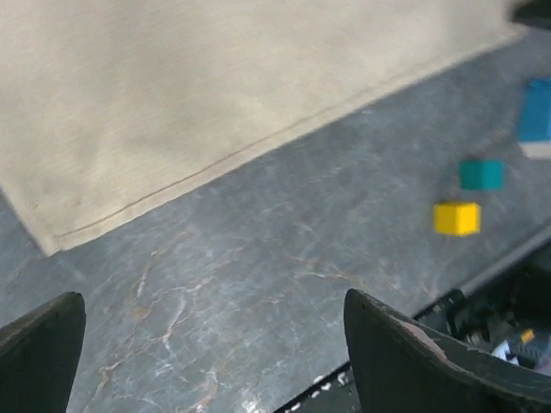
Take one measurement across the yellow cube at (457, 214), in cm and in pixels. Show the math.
Physical span ≈ 2.9 cm
Opposite edges: (457, 201), (457, 235)
Span in the image = 235 − 201 = 34 px
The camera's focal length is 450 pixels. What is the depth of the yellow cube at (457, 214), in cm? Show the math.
Distance from the camera = focal length × physical span / span in the image = 450 × 2.9 / 34 = 38.4 cm
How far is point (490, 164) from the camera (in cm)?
40.1
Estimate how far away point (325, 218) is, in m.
0.368
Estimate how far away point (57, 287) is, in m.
0.292
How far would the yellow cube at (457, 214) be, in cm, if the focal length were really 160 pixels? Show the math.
Distance from the camera = focal length × physical span / span in the image = 160 × 2.9 / 34 = 13.6 cm
